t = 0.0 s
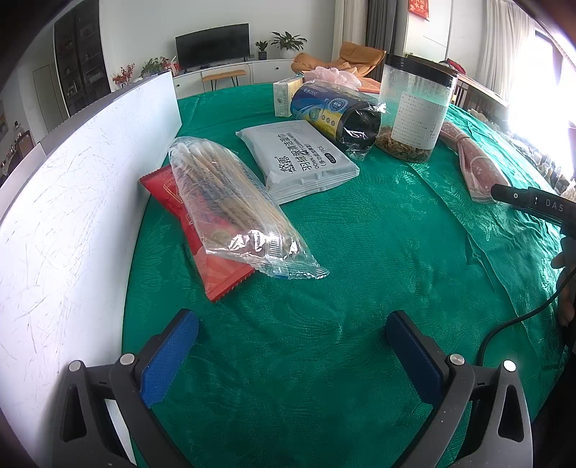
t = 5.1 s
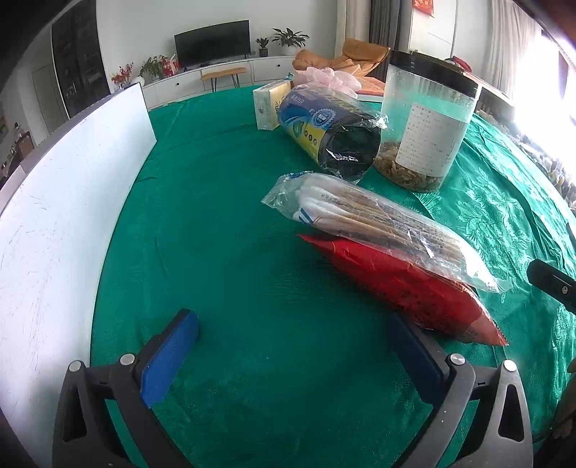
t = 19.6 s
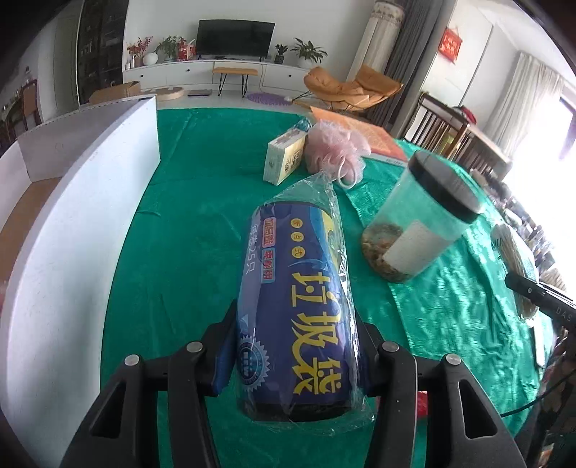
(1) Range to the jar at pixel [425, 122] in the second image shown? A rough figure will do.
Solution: 125 millimetres
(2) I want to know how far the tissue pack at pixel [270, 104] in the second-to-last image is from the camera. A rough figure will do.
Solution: 213 millimetres
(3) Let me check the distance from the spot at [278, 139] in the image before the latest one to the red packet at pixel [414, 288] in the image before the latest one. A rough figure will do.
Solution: 205 millimetres
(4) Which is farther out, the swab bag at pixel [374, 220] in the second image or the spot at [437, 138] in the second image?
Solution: the spot at [437, 138] in the second image
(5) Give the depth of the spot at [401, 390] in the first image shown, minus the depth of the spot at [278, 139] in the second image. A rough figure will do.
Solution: -137 millimetres
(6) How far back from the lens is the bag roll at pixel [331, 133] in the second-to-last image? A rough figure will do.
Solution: 144 millimetres
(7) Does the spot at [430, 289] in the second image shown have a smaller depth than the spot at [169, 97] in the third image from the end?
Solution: yes
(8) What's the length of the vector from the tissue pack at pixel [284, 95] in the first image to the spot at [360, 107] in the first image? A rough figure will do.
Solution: 129 millimetres
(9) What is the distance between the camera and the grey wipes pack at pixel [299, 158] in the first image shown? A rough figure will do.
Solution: 174 millimetres
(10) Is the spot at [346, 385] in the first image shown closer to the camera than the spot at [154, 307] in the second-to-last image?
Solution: yes
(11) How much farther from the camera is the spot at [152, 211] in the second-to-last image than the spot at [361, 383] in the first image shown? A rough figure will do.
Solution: 72 millimetres
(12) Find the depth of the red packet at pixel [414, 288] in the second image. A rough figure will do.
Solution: 88 millimetres
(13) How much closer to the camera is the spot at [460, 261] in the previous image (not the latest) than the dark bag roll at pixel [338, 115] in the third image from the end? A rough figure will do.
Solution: 96 millimetres
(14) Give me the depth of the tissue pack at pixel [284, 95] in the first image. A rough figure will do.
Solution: 253 millimetres
